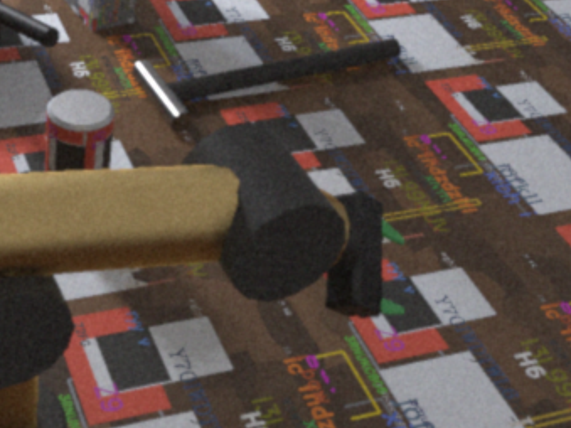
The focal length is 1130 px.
Compute the depth of the spot at (x=120, y=4) in camera coordinates. Roughly is fine. Tell me briefly. -> Roughly 140 cm from the viewpoint.
how far away is the spot at (x=309, y=310) from the hammer located at (x=250, y=76)
Roughly is fine. Tell me briefly. -> That's roughly 36 cm.
how far away is the spot at (x=191, y=105) from the spot at (x=120, y=4)
Roughly is fine. Tell me briefly. -> roughly 19 cm
How far is the spot at (x=285, y=260) located from the spot at (x=170, y=108)? Roughly is fine. Tell me briefly. -> Close to 49 cm.
Is the distance from the camera to the spot at (x=309, y=310) smaller than the distance from the camera to the hammer located at (x=250, y=76)? -> Yes
How far away does the spot at (x=228, y=231) sit from the point where this was shot? Roughly is fine. Tell me briefly. -> Estimated at 79 cm.
Say the depth of the spot at (x=272, y=317). Roughly is fine. Tell me briefly. -> Roughly 107 cm.
